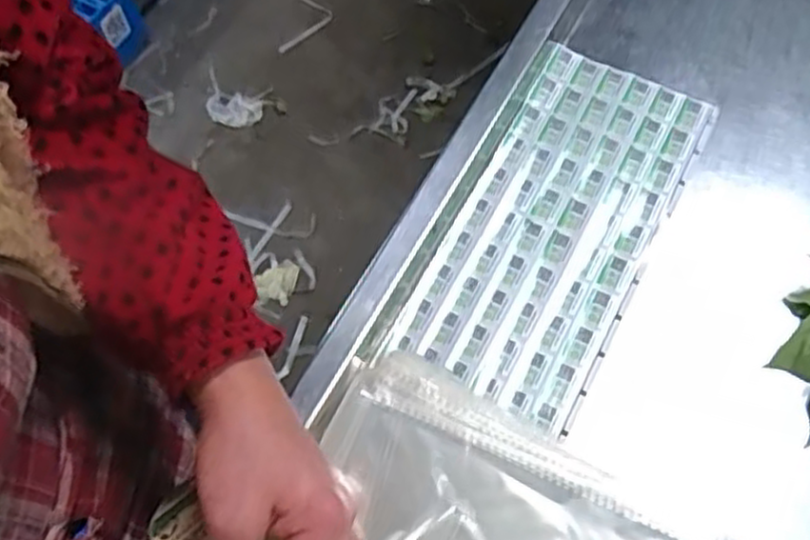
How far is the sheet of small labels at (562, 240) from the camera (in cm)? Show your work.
Edge pixels: (627, 72), (477, 396)
Actual size: about 24.0 cm
Size in the image = sqrt((627 - 477)^2 + (396 - 72)^2) = 357 px
Focal length: about 750 px
Distance from the camera = focal length * actual size / size in the image = 750 * 24.0 / 357 = 50.4 cm
